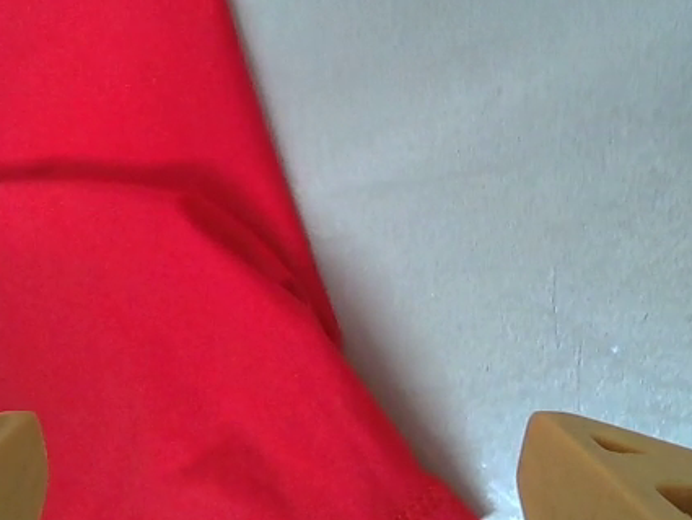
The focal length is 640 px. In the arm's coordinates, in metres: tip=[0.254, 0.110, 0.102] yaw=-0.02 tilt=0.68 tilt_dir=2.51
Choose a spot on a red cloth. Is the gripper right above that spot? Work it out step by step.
Red cloth: pixel (26, 206)
Spot straight below the gripper: (475, 311)
Offset right in the image ≈ -0.178 m
Offset up in the image ≈ 0.020 m
Image right, in the arm's axes = (cos(yaw), sin(yaw)) = (cos(-0.02), sin(-0.02)) = (1.000, -0.020)
Image up, in the arm's axes = (-sin(yaw), cos(yaw)) = (0.020, 1.000)
Move = offset right × image right + offset up × image up = -0.178 × (1.000, -0.020) + 0.020 × (0.020, 1.000) = (-0.178, 0.024) m
Target = tip + move = (0.254, 0.110) + (-0.178, 0.024) = (0.076, 0.134) m
Length of the move = √((-0.178)² + 0.024²) = 0.180 m
Lined up (within 0.02 m)? 0.180 ≥ 0.02, so no
